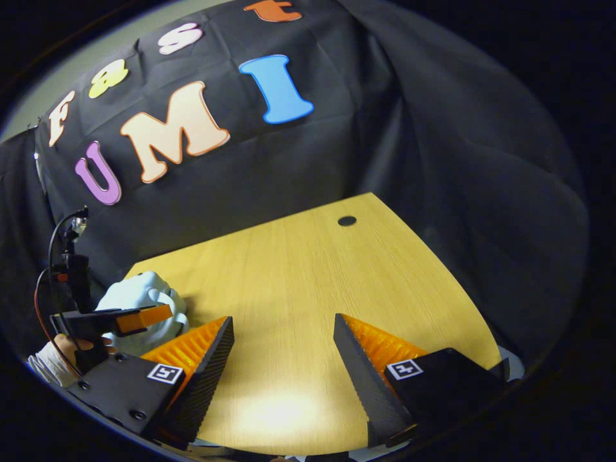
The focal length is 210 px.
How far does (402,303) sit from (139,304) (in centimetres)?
49.8

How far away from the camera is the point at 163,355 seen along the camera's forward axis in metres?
0.07

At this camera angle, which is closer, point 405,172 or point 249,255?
point 249,255

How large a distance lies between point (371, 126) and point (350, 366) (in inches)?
27.23

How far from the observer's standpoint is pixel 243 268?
0.53 m

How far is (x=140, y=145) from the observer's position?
1.527 ft

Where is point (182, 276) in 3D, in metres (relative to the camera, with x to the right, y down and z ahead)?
(-0.408, 0.171, 0.563)

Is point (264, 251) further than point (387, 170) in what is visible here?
No

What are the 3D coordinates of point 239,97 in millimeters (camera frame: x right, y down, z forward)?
(-190, -464, 467)

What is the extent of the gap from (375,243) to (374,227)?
0.240ft

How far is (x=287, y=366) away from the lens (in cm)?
27.1

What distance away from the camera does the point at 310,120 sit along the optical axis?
537 mm

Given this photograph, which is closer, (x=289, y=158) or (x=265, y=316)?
(x=265, y=316)

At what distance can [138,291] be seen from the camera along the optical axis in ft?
0.95

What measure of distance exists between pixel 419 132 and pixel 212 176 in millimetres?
750

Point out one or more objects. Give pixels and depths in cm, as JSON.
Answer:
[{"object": "suitcase", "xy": [145, 298], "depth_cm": 28.6}]

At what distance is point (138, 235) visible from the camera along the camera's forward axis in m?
0.66

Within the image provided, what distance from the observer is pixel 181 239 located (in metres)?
0.71
